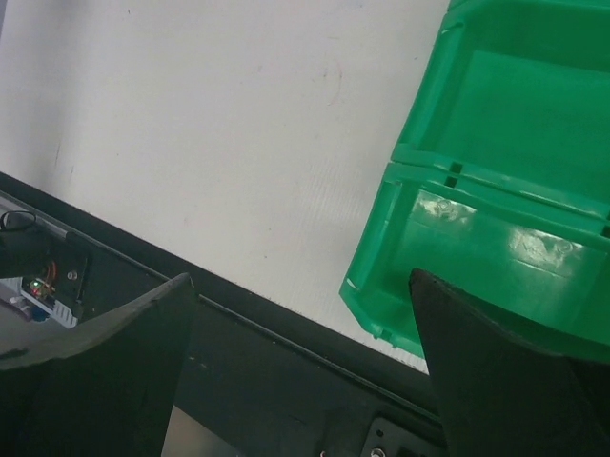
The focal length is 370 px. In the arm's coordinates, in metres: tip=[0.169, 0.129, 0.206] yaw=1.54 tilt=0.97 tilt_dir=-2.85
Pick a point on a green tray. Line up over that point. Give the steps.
Green tray: pixel (492, 202)
Going straight down, the gripper lands at: (398, 257)
Offset right in the picture ~ 0.073 m
Offset up in the picture ~ 0.038 m
Picture right, in the arm's axes = (cos(yaw), sin(yaw)) = (cos(1.54), sin(1.54)) = (0.031, 1.000)
Picture up, in the arm's axes = (-sin(yaw), cos(yaw)) = (-1.000, 0.031)
Move = offset right * picture right + offset up * picture up = 0.073 * (0.031, 1.000) + 0.038 * (-1.000, 0.031) = (-0.036, 0.074) m
New position = tip + move = (0.169, 0.129) + (-0.036, 0.074) = (0.133, 0.203) m
Length of the move = sqrt((-0.036)**2 + 0.074**2) = 0.082 m
Lined up before the move (within 0.02 m)? 0.082 >= 0.02, so no
